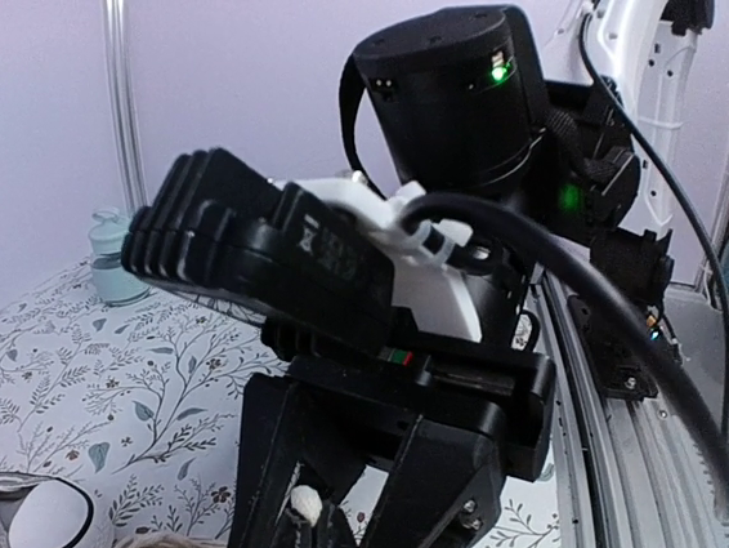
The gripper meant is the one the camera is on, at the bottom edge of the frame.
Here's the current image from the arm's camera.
Query: How far forward along the tool axis does the shoe seen at [31, 531] sit relative to the gripper's fingertips (mm)? Roughly is fine.
Result: ~61 millimeters.
Query: Say whether the arm needs to shift left or right to align with the shoe seen at [31, 531].
Result: Left.
Query: As viewed from the wrist camera, by how much is the shoe seen at [31, 531] above or below the gripper's line (mm)? Roughly is fine.
Result: Down: 124 millimeters.
